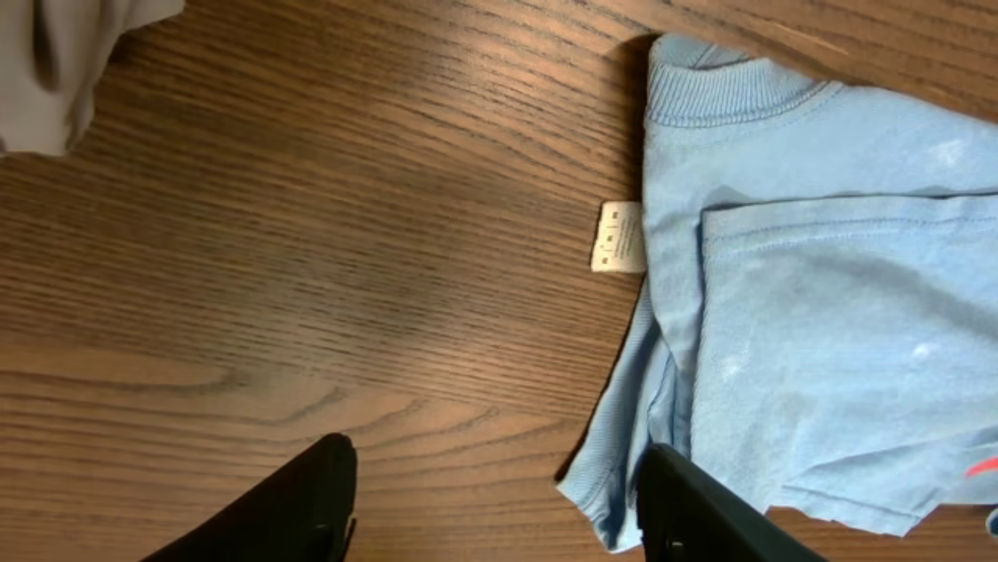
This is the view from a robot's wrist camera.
What's the lateral misalignment of the cream cloth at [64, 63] relative to the jaws?
left 0.085 metres
Identify whether the small white label is left or right of the gripper in the image.
right
Forward gap along the approach axis between gripper tips and the cream cloth?
0.036 metres
up/down in my cam frame to face the cream cloth
up
Robot, how far forward along the tool axis is the small white label from your fingertips?
0.101 metres
